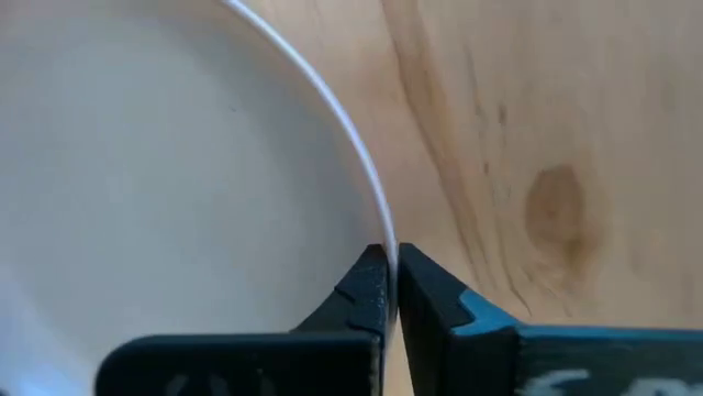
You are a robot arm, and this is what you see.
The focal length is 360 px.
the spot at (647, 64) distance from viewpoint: 0.095 m
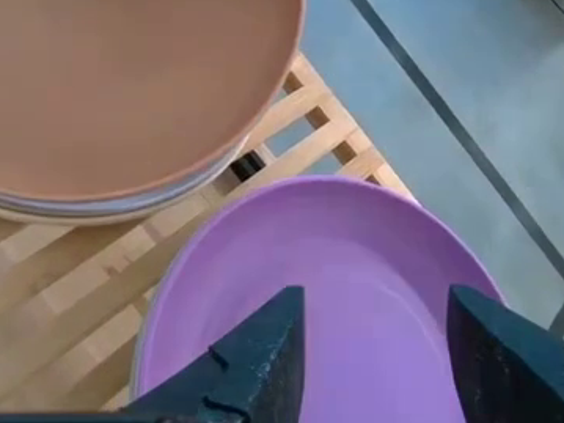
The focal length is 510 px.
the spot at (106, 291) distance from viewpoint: 0.231 m
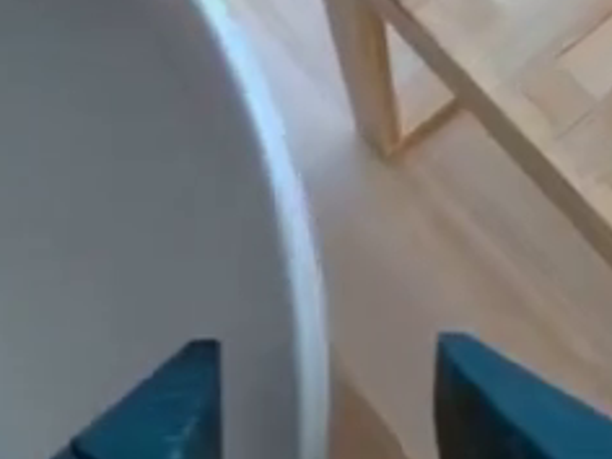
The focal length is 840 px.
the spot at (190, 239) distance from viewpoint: 0.128 m
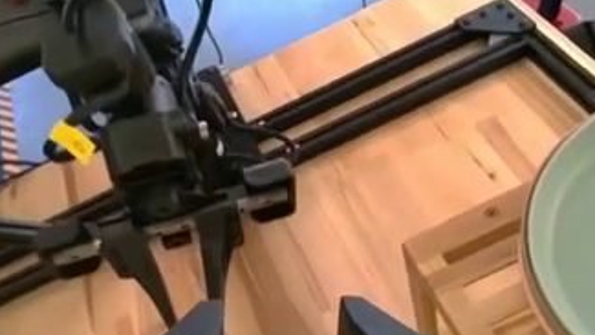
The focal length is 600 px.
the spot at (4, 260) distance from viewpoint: 0.649 m
